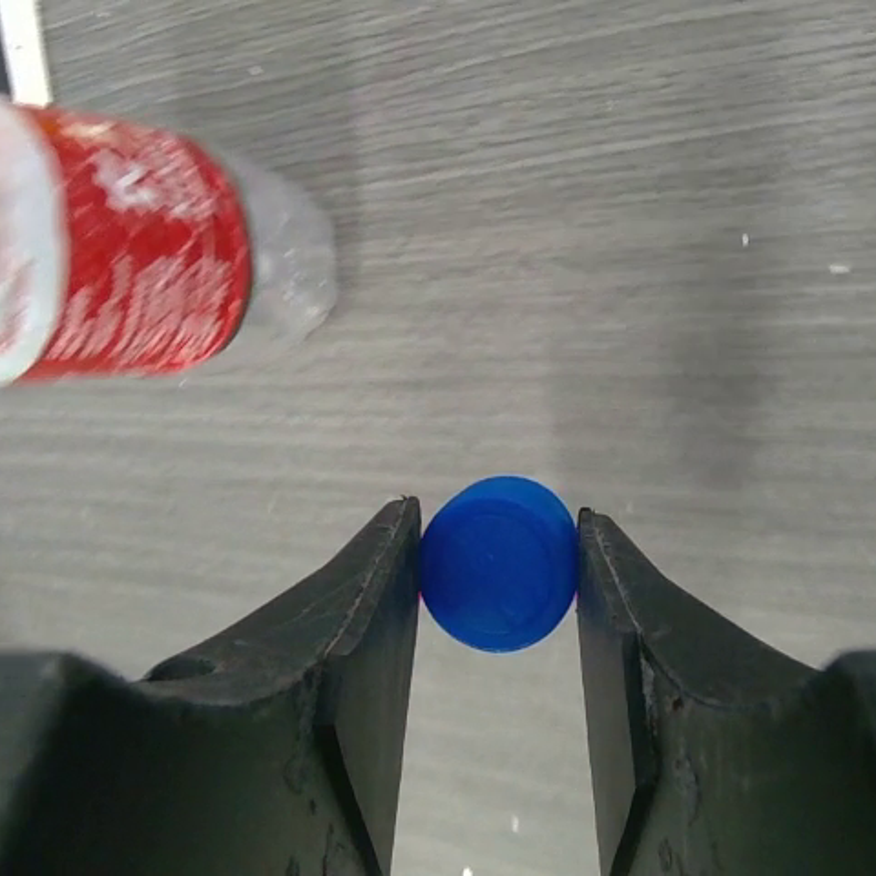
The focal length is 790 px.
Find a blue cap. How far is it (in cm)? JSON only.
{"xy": [500, 539], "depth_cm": 13.6}
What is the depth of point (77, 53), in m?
0.26
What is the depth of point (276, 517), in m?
0.25
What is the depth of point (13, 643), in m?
0.33
